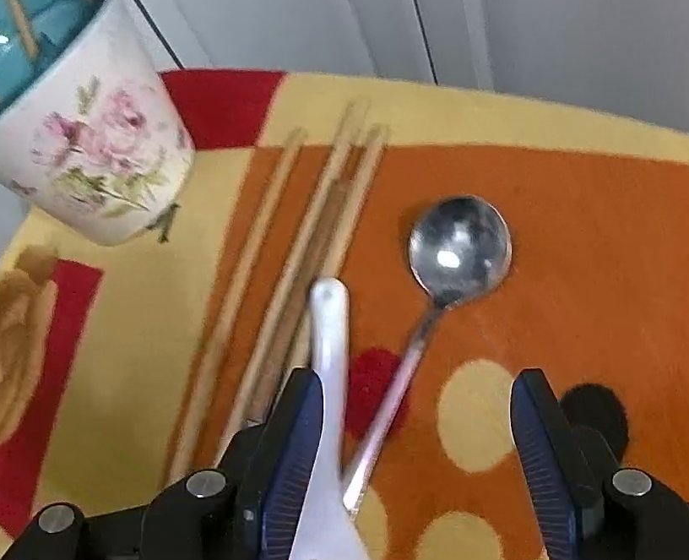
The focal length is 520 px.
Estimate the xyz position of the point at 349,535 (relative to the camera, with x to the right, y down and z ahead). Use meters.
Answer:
(0.000, 0.089, 0.167)

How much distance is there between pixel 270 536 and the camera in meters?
0.077

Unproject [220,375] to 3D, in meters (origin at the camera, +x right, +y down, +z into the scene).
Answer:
(-0.054, 0.041, 0.220)

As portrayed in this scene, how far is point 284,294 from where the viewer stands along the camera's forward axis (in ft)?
0.724

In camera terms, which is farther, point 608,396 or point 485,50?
point 485,50

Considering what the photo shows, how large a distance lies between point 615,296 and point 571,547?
133mm

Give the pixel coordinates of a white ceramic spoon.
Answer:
[323,464]

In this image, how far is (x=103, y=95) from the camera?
21.1 cm

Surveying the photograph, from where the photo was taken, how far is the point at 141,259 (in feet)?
0.885

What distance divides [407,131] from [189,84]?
0.179 meters

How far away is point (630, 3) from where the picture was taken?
401mm

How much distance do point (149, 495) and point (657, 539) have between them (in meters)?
0.203

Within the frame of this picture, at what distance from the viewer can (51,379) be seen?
0.254 metres

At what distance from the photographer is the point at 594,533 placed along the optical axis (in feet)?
0.221

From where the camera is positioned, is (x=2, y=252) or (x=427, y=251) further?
(x=2, y=252)

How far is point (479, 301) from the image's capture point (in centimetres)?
19.5

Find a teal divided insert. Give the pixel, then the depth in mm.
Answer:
[55, 9], 242 mm

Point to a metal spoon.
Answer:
[453, 248]

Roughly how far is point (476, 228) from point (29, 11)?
28.3cm

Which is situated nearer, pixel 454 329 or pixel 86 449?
pixel 454 329
